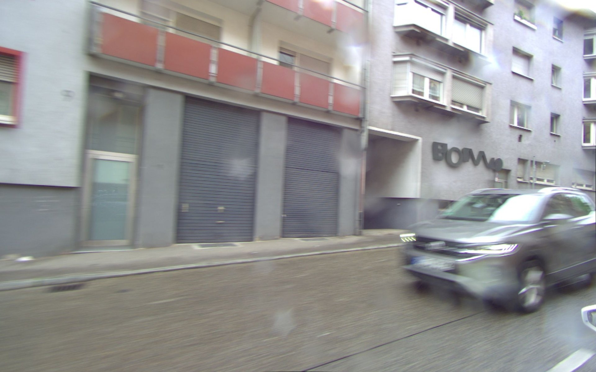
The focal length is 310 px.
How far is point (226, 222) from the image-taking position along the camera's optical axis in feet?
29.3

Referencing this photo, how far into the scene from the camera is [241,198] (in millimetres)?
9235

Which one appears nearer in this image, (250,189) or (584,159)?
(250,189)

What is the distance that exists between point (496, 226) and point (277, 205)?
6511mm

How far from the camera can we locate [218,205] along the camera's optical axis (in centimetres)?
882

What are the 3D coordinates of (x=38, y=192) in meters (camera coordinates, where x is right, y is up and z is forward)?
(-5.70, -0.10, 6.67)

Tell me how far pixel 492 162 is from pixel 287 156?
36.3 ft

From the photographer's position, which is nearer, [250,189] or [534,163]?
[250,189]

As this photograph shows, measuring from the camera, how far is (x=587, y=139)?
1893 centimetres

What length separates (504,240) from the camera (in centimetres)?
396

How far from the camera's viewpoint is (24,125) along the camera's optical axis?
6466 millimetres

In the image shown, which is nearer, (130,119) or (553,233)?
(553,233)

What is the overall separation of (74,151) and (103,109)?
1.56 meters

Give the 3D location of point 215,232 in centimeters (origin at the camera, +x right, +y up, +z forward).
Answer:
(-242, -122, 876)

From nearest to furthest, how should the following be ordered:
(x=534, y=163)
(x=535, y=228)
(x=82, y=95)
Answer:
1. (x=535, y=228)
2. (x=82, y=95)
3. (x=534, y=163)

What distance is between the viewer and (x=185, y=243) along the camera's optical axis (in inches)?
327

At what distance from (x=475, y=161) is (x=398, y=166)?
4993 mm

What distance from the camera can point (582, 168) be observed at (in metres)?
19.7

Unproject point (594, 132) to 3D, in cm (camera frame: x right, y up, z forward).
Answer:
(1960, 358, 2037)

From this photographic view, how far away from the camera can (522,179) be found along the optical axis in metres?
16.4

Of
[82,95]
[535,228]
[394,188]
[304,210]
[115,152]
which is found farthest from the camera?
[394,188]

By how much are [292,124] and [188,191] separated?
12.7ft

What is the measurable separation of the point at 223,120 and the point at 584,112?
22855 millimetres
